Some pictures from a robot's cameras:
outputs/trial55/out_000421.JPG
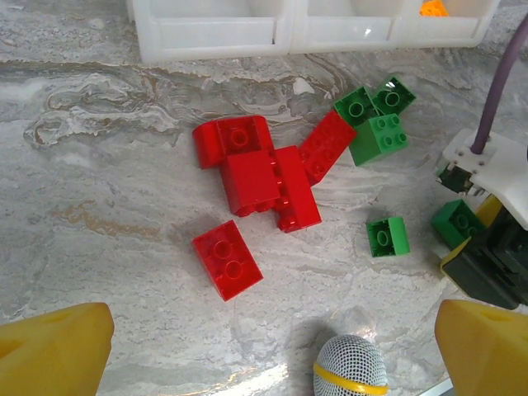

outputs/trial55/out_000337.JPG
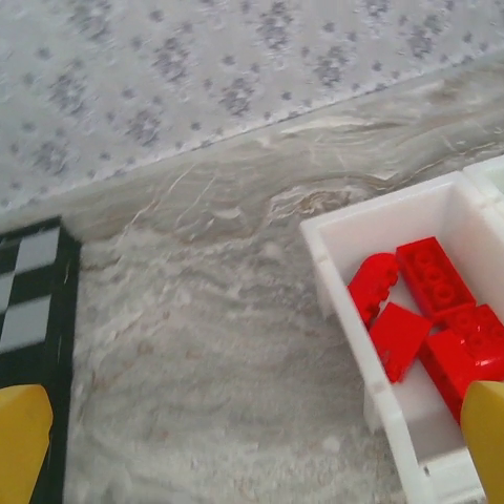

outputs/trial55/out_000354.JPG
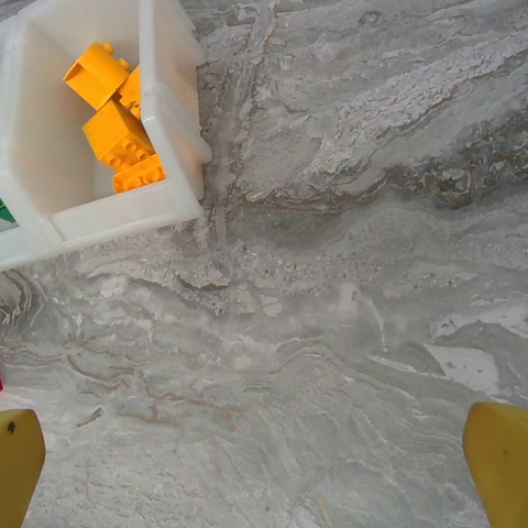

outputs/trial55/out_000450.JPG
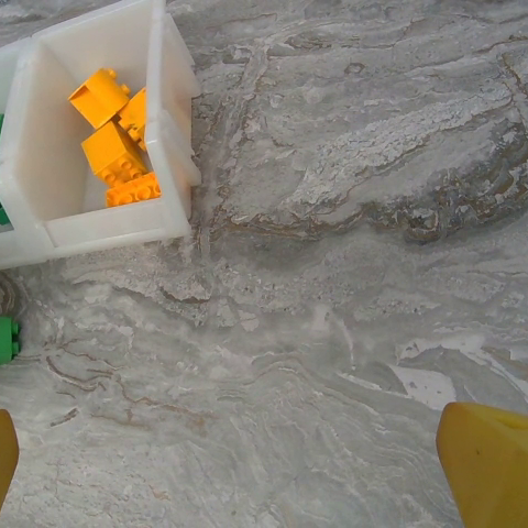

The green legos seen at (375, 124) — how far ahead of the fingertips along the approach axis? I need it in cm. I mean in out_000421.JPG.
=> about 20.6 centimeters
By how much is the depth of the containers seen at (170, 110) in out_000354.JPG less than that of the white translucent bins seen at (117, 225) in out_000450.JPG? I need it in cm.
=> 4.9 centimeters
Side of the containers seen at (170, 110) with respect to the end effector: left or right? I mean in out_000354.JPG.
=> left
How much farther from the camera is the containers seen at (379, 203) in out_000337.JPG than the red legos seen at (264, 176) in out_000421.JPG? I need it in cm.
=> 4.7 centimeters
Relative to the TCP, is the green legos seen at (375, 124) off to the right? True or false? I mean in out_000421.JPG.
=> true
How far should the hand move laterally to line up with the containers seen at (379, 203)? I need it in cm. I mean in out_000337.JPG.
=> right 8.8 centimeters
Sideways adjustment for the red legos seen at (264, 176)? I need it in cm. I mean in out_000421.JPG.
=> left 0.6 centimeters
